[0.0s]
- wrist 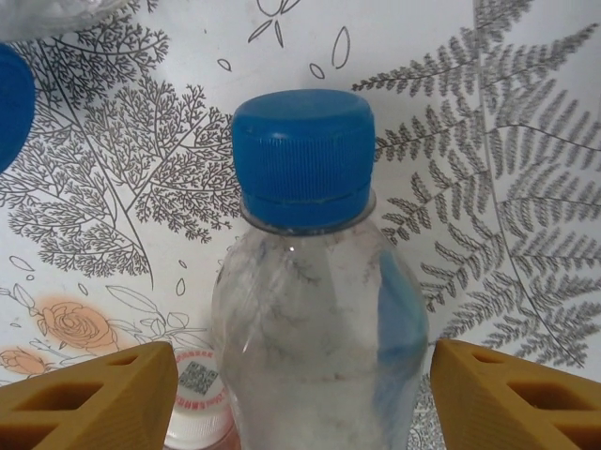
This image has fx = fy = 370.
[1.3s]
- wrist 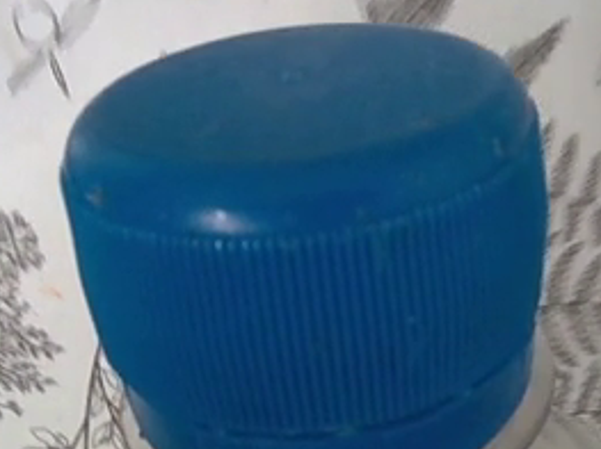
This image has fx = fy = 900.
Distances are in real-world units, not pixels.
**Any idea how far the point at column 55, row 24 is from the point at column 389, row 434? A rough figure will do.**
10cm

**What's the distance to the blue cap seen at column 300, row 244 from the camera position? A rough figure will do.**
5cm

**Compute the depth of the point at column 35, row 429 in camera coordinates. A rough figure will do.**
16cm

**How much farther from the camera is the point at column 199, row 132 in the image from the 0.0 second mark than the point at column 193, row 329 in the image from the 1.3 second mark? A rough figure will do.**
5cm

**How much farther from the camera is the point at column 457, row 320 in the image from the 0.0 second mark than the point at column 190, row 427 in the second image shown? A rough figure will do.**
8cm

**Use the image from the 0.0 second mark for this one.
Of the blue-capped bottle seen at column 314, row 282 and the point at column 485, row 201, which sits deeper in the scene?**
the point at column 485, row 201

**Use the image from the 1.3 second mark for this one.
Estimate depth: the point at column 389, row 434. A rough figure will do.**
6cm

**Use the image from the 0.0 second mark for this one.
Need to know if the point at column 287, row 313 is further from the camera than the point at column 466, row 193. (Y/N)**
N

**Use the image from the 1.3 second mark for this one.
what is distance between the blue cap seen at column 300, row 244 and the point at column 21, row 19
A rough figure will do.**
10cm

